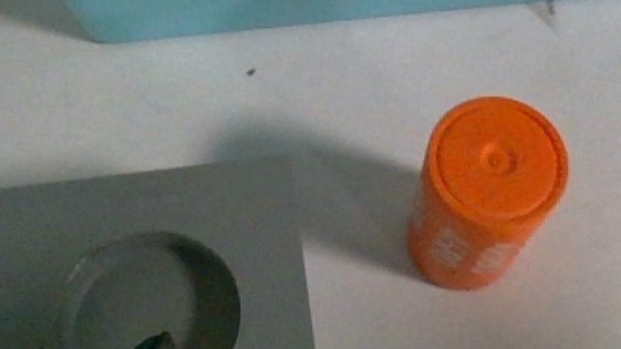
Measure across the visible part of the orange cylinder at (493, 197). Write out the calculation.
Real size: about 4.0 cm
Endpoints: (421, 179), (550, 211)
Size in pixels = sqrt((550 - 421)^2 + (211 - 179)^2) = 133 px
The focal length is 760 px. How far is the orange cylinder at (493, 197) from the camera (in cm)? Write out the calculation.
Depth = focal length * real size / size in pixels = 760 * 4.0 / 133 = 22.9 cm
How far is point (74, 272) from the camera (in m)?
0.213
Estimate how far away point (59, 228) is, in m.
0.217
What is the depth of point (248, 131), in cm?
32.0
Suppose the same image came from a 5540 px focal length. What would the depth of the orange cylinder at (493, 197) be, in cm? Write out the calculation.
Depth = focal length * real size / size in pixels = 5540 * 4.0 / 133 = 166.6 cm
